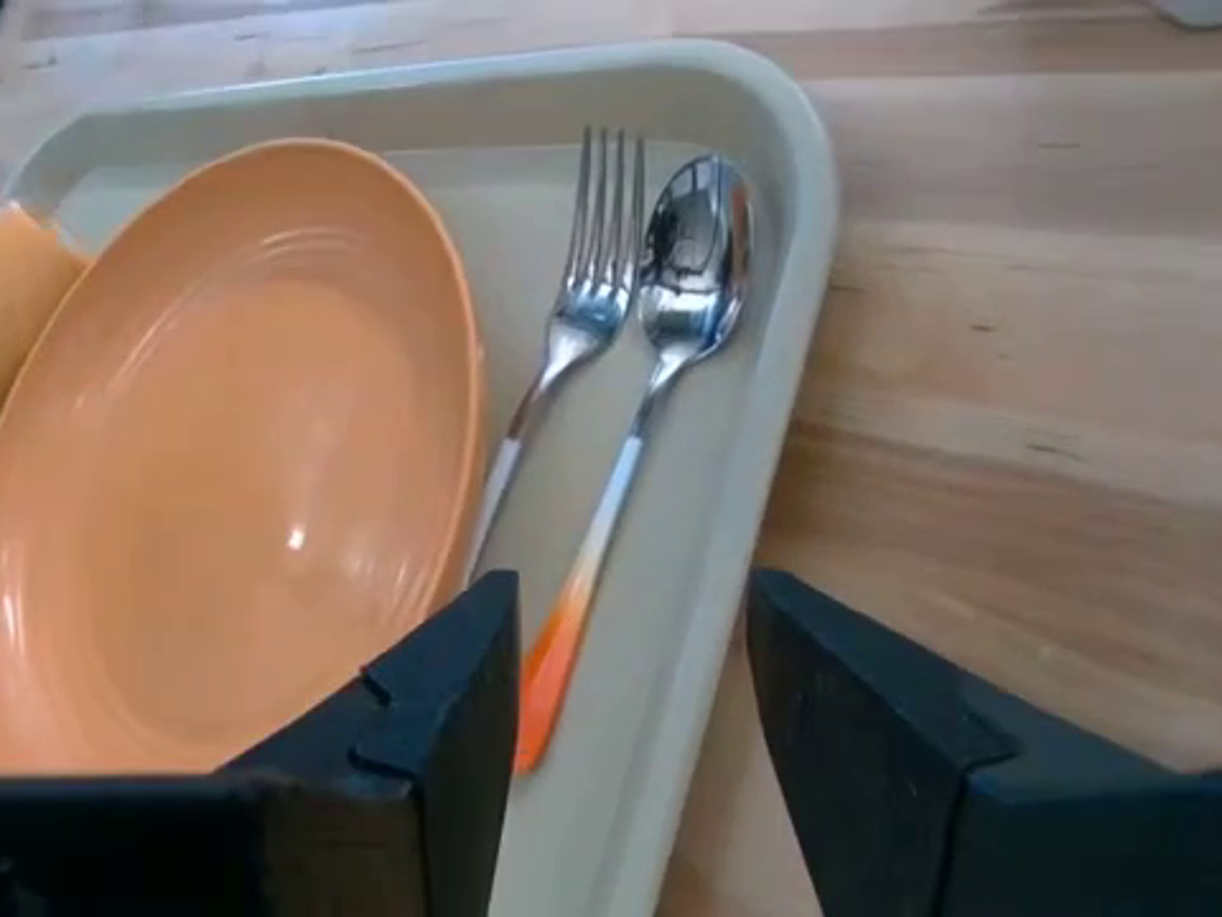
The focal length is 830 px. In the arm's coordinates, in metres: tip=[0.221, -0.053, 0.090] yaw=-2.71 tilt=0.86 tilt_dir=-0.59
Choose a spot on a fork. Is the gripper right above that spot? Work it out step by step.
Fork: at (589, 281)
Going straight down, the gripper lands at: (837, 667)
Offset right in the picture ≈ -0.063 m
Offset up in the picture ≈ 0.121 m
Picture right, in the arm's axes = (cos(yaw), sin(yaw)) = (cos(-2.71), sin(-2.71)) = (-0.908, -0.418)
Picture up, in the arm's axes = (-sin(yaw), cos(yaw)) = (0.418, -0.908)
Move = offset right × picture right + offset up × picture up = -0.063 × (-0.908, -0.418) + 0.121 × (0.418, -0.908) = (0.108, -0.084) m
Goal = tip + move = (0.221, -0.053) + (0.108, -0.084) = (0.329, -0.137) m
Length of the move = √(0.108² + (-0.084)²) = 0.137 m
Lined up (within 0.02 m)? 0.137 ≥ 0.02, so no
